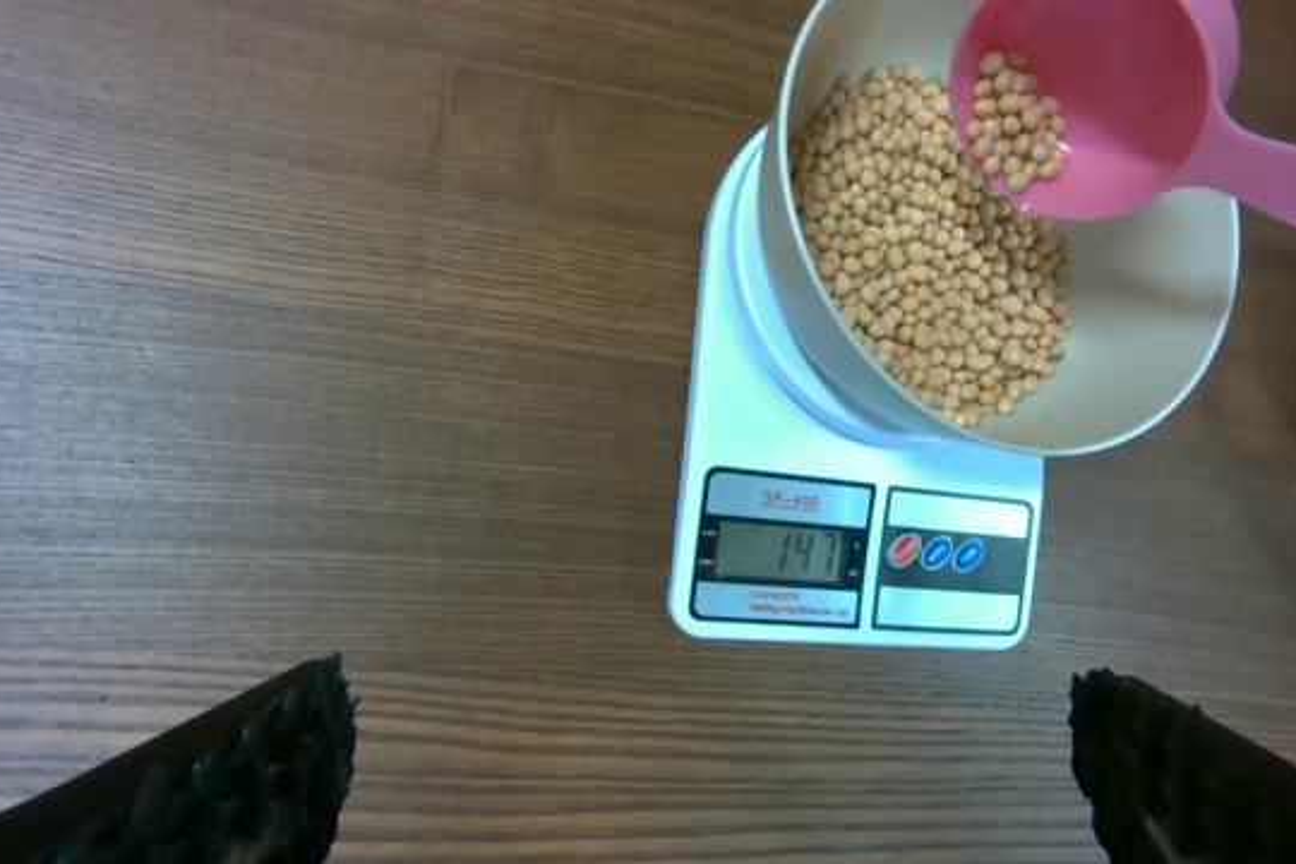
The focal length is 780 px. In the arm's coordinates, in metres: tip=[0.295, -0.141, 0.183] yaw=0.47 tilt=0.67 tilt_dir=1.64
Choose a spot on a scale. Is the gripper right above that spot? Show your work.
Scale: pixel (726, 339)
Spot straight below the gripper: (570, 605)
Offset right in the image ≈ 0.050 m
Offset up in the image ≈ 0.096 m
Image right, in the arm's axes = (cos(yaw), sin(yaw)) = (cos(0.47), sin(0.47)) = (0.892, 0.453)
Image up, in the arm's axes = (-sin(yaw), cos(yaw)) = (-0.453, 0.892)
Move = offset right × image right + offset up × image up = 0.050 × (0.892, 0.453) + 0.096 × (-0.453, 0.892) = (0.001, 0.108) m
Target = tip + move = (0.295, -0.141) + (0.001, 0.108) = (0.296, -0.033) m
Length of the move = √(0.001² + 0.108²) = 0.108 m
Lined up (within 0.02 m)? 0.108 ≥ 0.02, so no
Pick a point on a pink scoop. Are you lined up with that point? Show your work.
Pink scoop: pixel (1088, 109)
Spot straight below the gripper: (570, 605)
Offset right in the image ≈ 0.131 m
Offset up in the image ≈ 0.147 m
Image right, in the arm's axes = (cos(yaw), sin(yaw)) = (cos(0.47), sin(0.47)) = (0.892, 0.453)
Image up, in the arm's axes = (-sin(yaw), cos(yaw)) = (-0.453, 0.892)
Move = offset right × image right + offset up × image up = 0.131 × (0.892, 0.453) + 0.147 × (-0.453, 0.892) = (0.050, 0.190) m
Target = tip + move = (0.295, -0.141) + (0.050, 0.190) = (0.345, 0.049) m
Length of the move = √(0.050² + 0.190²) = 0.196 m
Lined up (within 0.02 m)? 0.196 ≥ 0.02, so no
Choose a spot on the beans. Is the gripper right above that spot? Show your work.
Beans: pixel (922, 241)
Spot straight below the gripper: (570, 605)
Offset right in the image ≈ 0.113 m
Offset up in the image ≈ 0.129 m
Image right, in the arm's axes = (cos(yaw), sin(yaw)) = (cos(0.47), sin(0.47)) = (0.892, 0.453)
Image up, in the arm's axes = (-sin(yaw), cos(yaw)) = (-0.453, 0.892)
Move = offset right × image right + offset up × image up = 0.113 × (0.892, 0.453) + 0.129 × (-0.453, 0.892) = (0.042, 0.166) m
Target = tip + move = (0.295, -0.141) + (0.042, 0.166) = (0.337, 0.025) m
Length of the move = √(0.042² + 0.166²) = 0.171 m
Lined up (within 0.02 m)? 0.171 ≥ 0.02, so no
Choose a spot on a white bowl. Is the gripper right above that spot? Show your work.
White bowl: pixel (1162, 361)
Spot straight below the gripper: (570, 605)
Offset right in the image ≈ 0.184 m
Offset up in the image ≈ 0.084 m
Image right, in the arm's axes = (cos(yaw), sin(yaw)) = (cos(0.47), sin(0.47)) = (0.892, 0.453)
Image up, in the arm's axes = (-sin(yaw), cos(yaw)) = (-0.453, 0.892)
Move = offset right × image right + offset up × image up = 0.184 × (0.892, 0.453) + 0.084 × (-0.453, 0.892) = (0.126, 0.158) m
Target = tip + move = (0.295, -0.141) + (0.126, 0.158) = (0.421, 0.017) m
Length of the move = √(0.126² + 0.158²) = 0.202 m
Lined up (within 0.02 m)? 0.202 ≥ 0.02, so no
